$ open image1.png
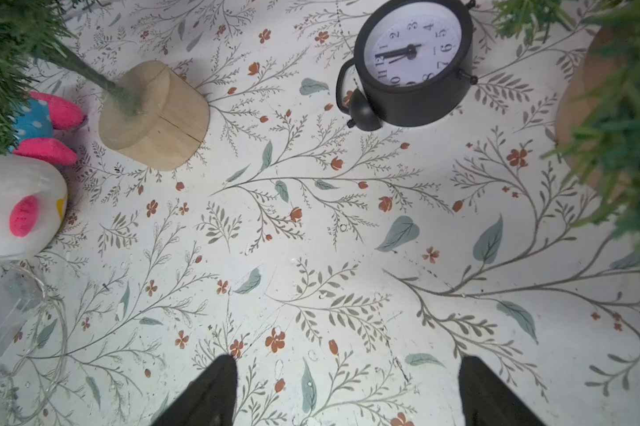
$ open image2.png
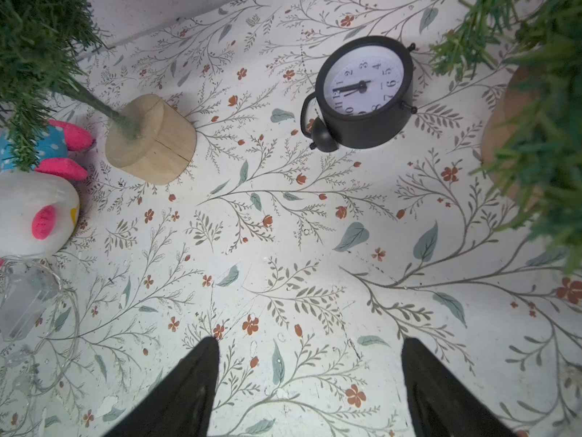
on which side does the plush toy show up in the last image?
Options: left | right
left

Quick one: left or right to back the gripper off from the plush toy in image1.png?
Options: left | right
right

